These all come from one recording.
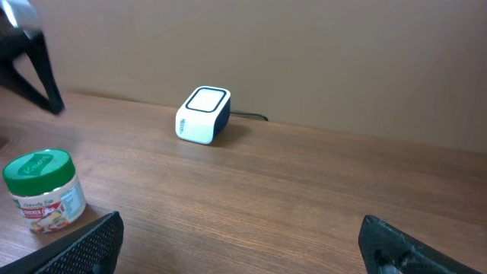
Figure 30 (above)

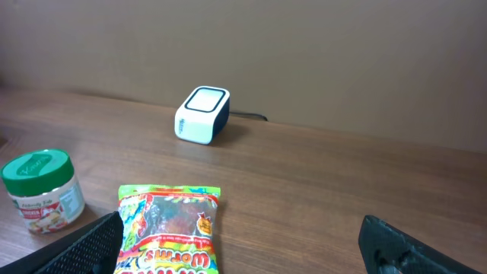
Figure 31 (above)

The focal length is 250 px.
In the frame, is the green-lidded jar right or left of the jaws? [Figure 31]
left
